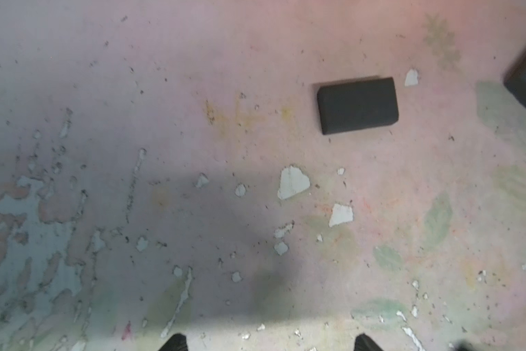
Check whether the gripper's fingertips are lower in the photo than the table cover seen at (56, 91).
Yes.
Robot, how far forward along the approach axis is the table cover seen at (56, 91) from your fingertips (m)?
0.079 m.
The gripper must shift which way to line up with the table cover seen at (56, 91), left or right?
Left.
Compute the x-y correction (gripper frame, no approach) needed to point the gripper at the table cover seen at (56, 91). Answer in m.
0.121 m left; 0.081 m up.
